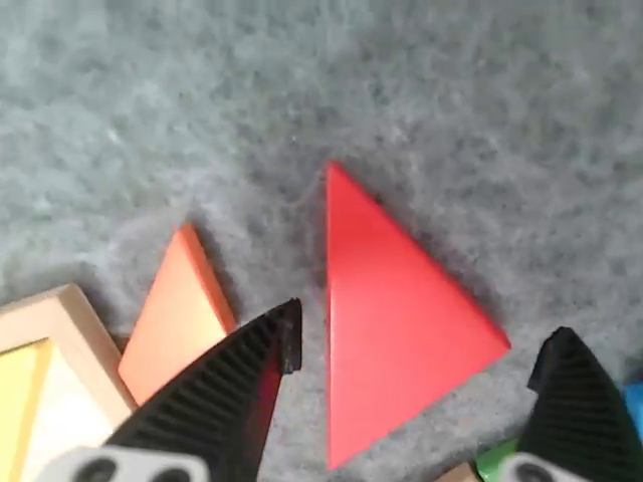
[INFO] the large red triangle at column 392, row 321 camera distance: 11.8 cm
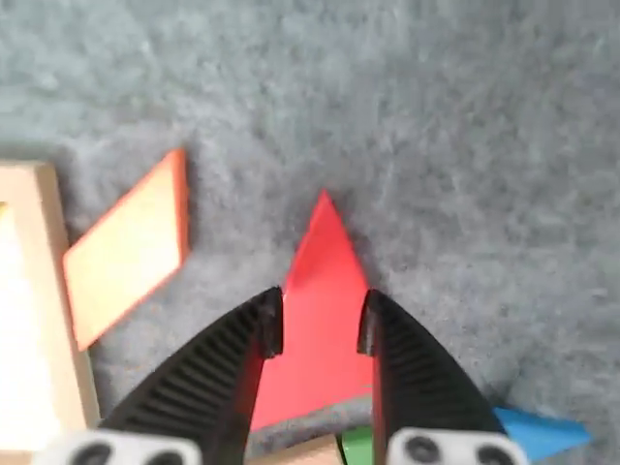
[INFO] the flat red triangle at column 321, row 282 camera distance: 13.7 cm
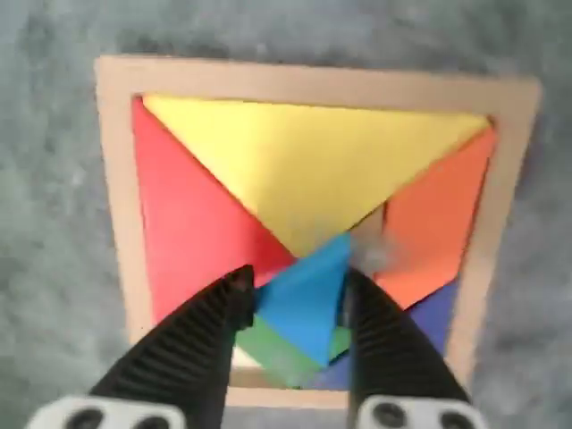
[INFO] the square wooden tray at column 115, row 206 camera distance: 12.4 cm
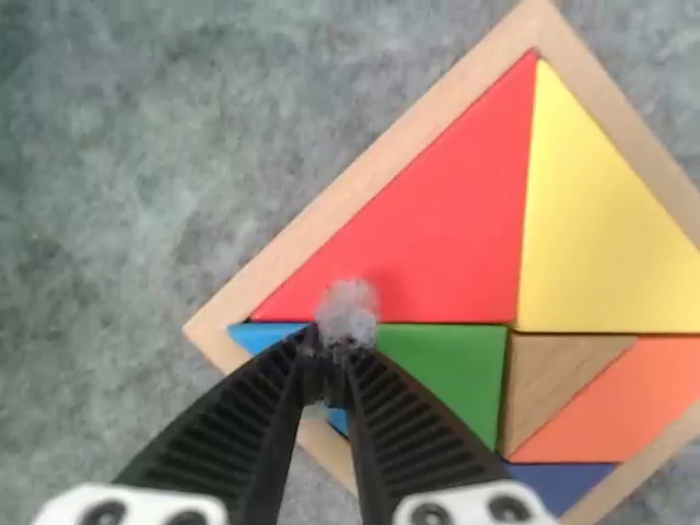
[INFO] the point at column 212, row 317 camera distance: 12.4 cm
